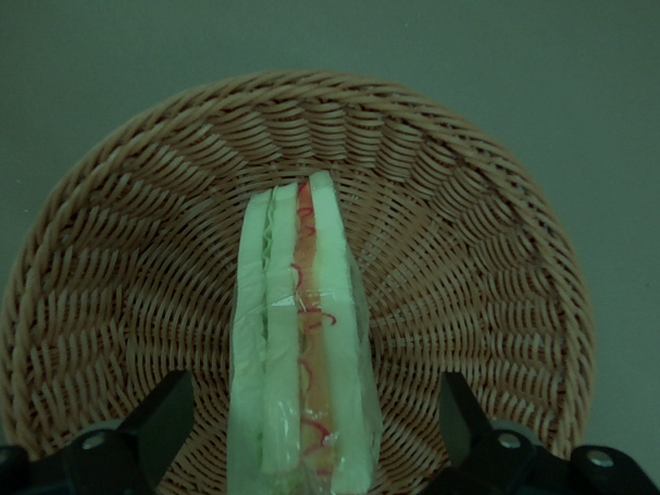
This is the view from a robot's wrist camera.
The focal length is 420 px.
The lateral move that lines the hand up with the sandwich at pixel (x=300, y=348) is 0.6 cm left.
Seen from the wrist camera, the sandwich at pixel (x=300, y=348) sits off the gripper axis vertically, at 1.5 cm up.
